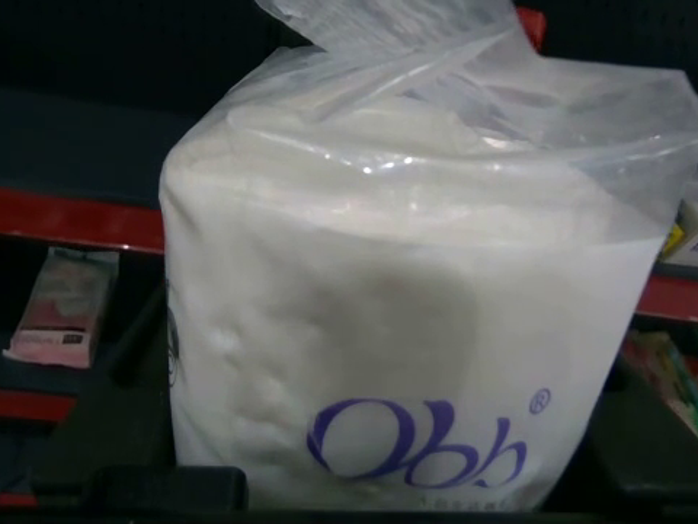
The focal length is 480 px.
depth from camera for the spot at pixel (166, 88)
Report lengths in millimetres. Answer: 486
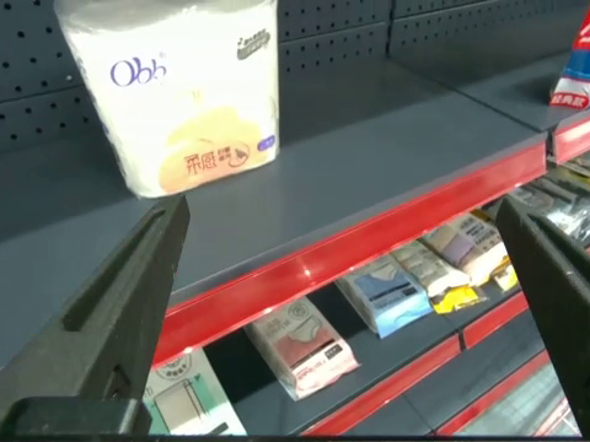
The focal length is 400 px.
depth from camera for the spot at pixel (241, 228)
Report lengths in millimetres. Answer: 365
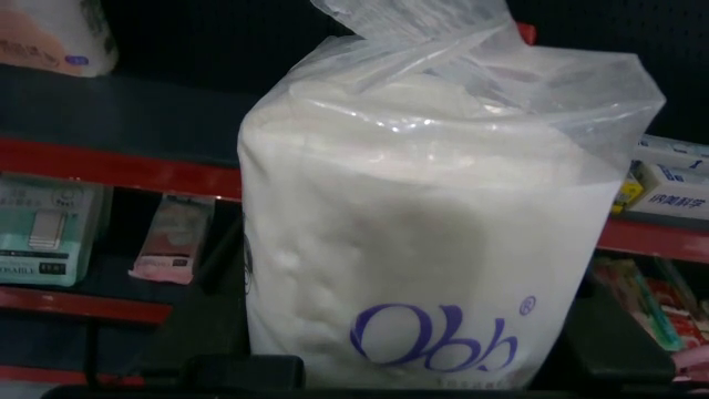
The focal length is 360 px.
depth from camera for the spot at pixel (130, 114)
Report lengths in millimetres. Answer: 430
